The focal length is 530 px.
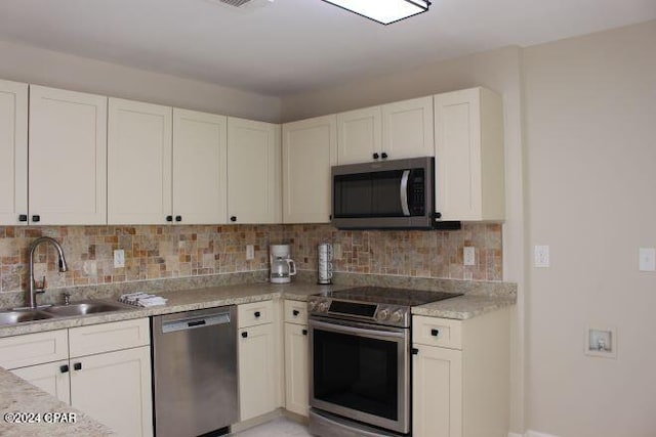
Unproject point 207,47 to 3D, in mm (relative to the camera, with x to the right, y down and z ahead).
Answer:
(-710, -1009, 3102)

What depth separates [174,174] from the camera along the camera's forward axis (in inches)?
132

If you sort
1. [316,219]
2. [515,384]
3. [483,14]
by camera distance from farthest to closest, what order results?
[316,219], [515,384], [483,14]

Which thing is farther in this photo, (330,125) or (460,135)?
(330,125)

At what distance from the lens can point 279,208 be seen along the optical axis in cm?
404

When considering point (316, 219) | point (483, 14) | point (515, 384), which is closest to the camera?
point (483, 14)

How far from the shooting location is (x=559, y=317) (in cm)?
304

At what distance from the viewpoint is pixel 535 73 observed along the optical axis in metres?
3.13

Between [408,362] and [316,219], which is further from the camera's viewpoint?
[316,219]

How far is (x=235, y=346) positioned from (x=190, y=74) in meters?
1.87

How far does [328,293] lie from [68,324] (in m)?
1.52

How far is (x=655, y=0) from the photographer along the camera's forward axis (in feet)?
8.14

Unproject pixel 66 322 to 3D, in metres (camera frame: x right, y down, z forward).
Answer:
(-1.27, 0.51, 2.56)

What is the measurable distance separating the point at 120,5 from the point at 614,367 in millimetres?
3143

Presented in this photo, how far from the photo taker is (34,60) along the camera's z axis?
304 cm

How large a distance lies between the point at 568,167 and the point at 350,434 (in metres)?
1.99

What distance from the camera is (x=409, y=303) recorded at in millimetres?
2906

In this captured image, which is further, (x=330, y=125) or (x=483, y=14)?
(x=330, y=125)

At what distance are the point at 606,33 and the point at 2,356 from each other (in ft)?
11.3

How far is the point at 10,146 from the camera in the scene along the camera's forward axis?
269cm

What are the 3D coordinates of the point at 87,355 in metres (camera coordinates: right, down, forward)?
(-1.21, 0.69, 2.64)

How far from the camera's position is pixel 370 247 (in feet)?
12.5

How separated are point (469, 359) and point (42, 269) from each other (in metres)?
2.45
